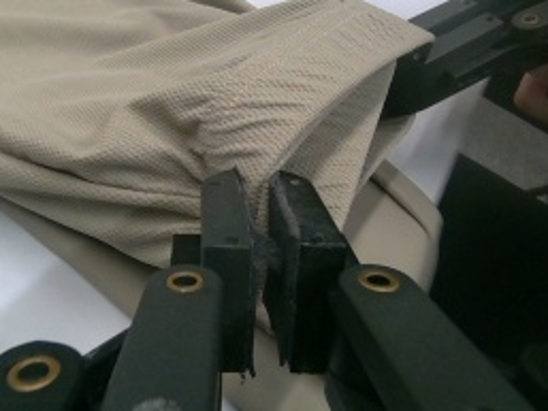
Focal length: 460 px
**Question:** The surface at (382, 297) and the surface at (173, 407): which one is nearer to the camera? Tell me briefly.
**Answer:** Pretty sure it's the surface at (173, 407).

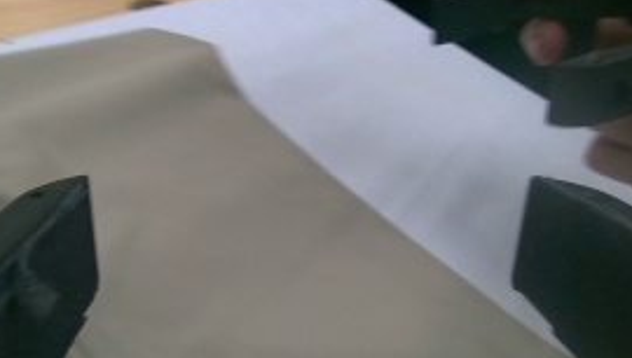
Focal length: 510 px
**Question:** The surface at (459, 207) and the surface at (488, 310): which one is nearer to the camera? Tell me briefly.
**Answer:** Pretty sure it's the surface at (488, 310).

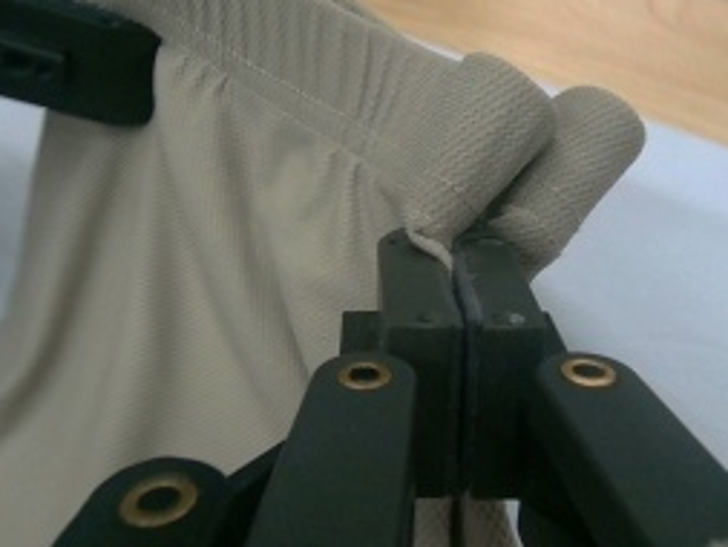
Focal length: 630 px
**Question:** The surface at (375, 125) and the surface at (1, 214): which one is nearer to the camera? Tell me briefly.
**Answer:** Pretty sure it's the surface at (375, 125).

